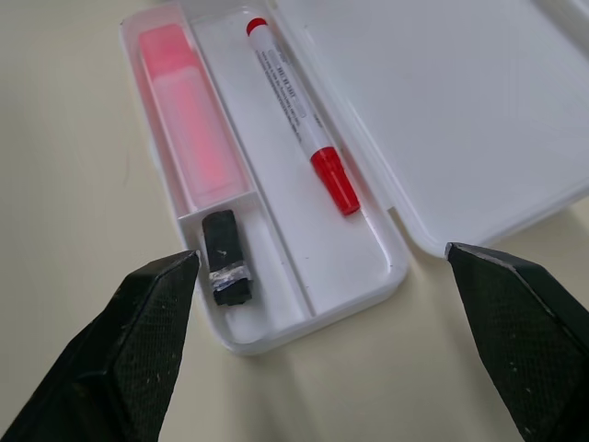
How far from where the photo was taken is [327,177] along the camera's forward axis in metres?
0.169

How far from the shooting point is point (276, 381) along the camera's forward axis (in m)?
0.145

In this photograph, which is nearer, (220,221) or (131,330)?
(131,330)

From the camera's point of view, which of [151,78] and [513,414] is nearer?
[513,414]

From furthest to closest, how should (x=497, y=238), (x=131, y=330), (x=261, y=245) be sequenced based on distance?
(x=261, y=245) → (x=497, y=238) → (x=131, y=330)

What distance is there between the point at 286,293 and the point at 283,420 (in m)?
0.049

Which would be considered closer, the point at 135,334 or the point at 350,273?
the point at 135,334

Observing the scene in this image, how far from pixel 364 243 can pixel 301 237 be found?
2.9 centimetres

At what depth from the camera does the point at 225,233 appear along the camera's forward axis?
15.3 centimetres

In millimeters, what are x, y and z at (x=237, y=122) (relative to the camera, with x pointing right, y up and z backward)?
(-27, 51, -188)

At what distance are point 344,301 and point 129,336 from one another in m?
0.107

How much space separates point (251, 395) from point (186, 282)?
0.075 meters

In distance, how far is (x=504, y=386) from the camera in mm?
75

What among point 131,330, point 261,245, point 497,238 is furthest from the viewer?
point 261,245

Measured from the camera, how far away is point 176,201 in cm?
17.0

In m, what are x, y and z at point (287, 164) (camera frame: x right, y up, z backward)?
(-0.001, 0.028, -0.179)

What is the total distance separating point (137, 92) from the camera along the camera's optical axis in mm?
197

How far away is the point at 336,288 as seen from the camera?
15.7cm

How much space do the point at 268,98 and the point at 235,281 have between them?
0.335 feet

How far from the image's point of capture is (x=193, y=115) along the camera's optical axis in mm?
178

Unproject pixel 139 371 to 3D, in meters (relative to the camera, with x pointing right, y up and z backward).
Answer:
(-0.027, -0.027, -0.064)

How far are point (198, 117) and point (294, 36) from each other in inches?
2.82

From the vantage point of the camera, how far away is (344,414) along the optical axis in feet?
0.461
